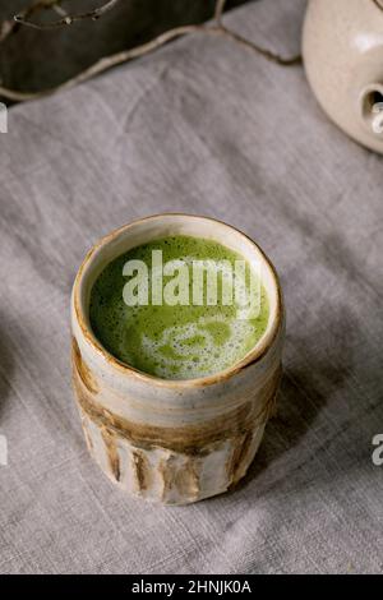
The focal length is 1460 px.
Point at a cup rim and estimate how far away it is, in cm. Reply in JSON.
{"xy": [176, 383], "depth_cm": 55.4}
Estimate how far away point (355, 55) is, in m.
0.694
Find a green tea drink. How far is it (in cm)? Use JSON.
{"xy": [179, 321], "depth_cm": 59.1}
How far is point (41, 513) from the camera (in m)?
0.630
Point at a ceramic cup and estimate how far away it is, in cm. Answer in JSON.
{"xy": [174, 411], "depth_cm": 56.3}
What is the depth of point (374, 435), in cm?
65.3
